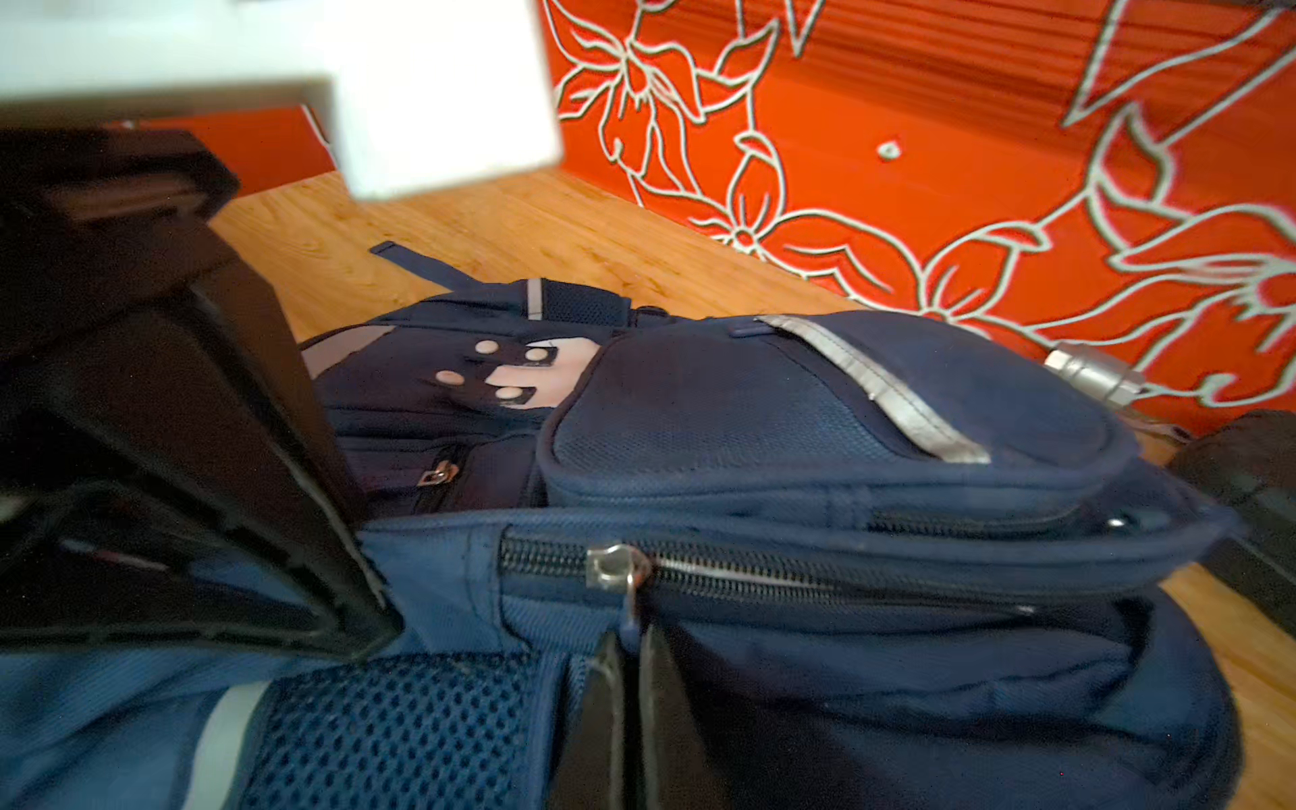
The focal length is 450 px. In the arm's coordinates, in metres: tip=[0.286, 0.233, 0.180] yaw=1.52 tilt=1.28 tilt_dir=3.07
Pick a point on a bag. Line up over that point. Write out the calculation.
Bag: pixel (866, 538)
Going straight down, the gripper lands at: (627, 649)
Offset right in the picture ~ 0.049 m
Offset up in the picture ~ 0.016 m
Picture right, in the arm's axes = (cos(yaw), sin(yaw)) = (cos(1.52), sin(1.52)) = (0.051, 0.999)
Picture up, in the arm's axes = (-sin(yaw), cos(yaw)) = (-0.999, 0.051)
Move = offset right * picture right + offset up * picture up = 0.049 * (0.051, 0.999) + 0.016 * (-0.999, 0.051) = (-0.013, 0.050) m
New position = tip + move = (0.286, 0.233) + (-0.013, 0.050) = (0.273, 0.283) m
Distance to move = sqrt((-0.013)**2 + 0.050**2) = 0.052 m
Lined up before moving (within 0.02 m)? 0.052 >= 0.02, so no
